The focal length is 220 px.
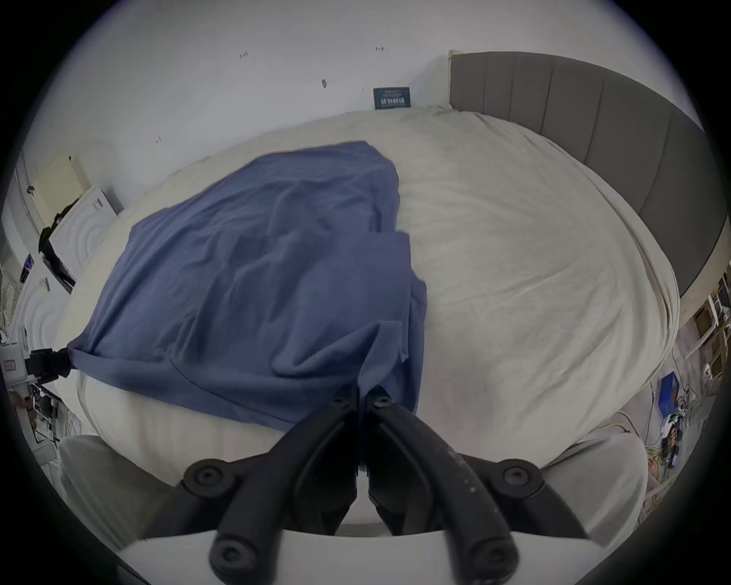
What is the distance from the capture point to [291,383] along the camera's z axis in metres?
0.121

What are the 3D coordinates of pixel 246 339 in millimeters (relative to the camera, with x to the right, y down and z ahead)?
(-89, 35, 144)

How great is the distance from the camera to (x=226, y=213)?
0.848 ft

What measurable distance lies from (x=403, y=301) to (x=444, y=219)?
12.5 centimetres

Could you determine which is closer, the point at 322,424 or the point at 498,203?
the point at 322,424

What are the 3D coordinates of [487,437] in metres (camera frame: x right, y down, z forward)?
(0.077, 0.090, 0.102)

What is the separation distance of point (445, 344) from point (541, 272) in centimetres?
12.7

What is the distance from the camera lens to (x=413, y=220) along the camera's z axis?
21.6 cm

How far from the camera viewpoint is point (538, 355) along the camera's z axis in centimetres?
12.4

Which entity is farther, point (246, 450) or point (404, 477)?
point (246, 450)

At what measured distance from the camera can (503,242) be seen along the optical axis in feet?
0.614

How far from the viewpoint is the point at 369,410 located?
0.265 feet

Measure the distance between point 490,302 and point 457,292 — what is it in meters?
0.029

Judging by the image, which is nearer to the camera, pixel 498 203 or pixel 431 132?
pixel 498 203

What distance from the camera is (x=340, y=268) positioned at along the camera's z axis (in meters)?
0.167

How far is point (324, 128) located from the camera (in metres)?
0.528

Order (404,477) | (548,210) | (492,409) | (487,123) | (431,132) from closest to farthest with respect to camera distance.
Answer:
1. (404,477)
2. (492,409)
3. (548,210)
4. (431,132)
5. (487,123)

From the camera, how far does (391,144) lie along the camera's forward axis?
35.0 cm

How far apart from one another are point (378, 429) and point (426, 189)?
0.861 ft

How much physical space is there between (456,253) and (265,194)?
25.5 centimetres

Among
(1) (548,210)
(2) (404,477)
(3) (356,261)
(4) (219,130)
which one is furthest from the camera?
(4) (219,130)

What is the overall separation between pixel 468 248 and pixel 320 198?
174 mm

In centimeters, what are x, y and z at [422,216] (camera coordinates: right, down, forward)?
(6.1, -8.3, 21.8)
